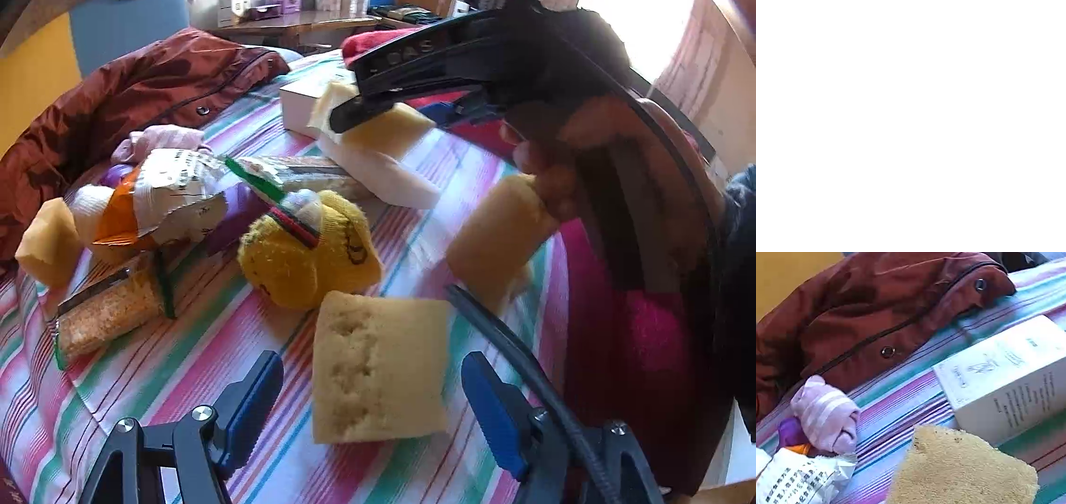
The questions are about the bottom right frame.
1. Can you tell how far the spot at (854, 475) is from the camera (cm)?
22.5cm
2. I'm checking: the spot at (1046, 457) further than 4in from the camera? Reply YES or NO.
YES
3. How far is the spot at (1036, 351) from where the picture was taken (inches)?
6.4in
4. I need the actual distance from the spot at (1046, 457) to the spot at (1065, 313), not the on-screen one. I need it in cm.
17.1cm
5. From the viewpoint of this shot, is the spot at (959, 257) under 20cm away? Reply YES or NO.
NO
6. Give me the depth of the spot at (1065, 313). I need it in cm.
25.1cm
